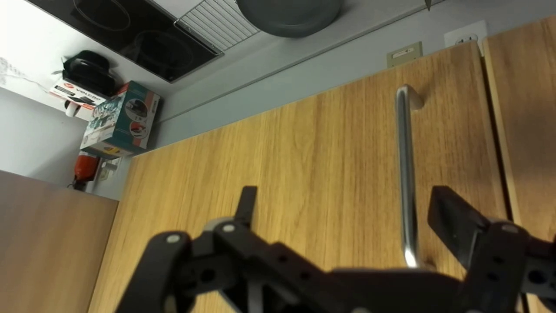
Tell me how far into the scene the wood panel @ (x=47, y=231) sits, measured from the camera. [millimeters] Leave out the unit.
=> 371
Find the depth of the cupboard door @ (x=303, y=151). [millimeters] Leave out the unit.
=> 254
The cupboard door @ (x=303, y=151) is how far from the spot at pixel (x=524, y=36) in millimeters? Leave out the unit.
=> 154
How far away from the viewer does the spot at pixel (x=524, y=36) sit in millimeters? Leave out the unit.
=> 181
